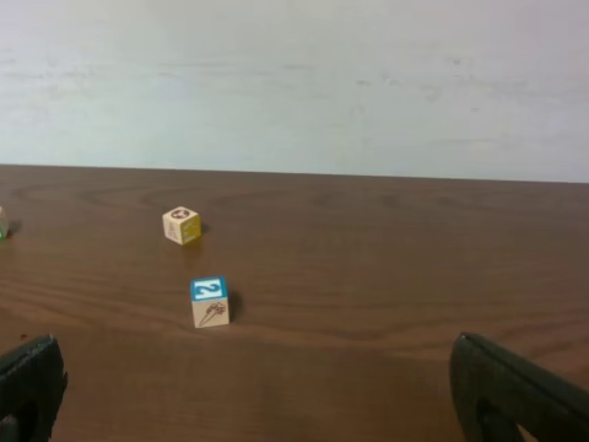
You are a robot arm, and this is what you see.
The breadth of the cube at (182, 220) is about 4.0 centimeters.
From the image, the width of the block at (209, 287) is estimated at 2.9 centimeters.
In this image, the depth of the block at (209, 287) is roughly 33.9 centimeters.
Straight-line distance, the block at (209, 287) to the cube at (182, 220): 12.5 centimeters.
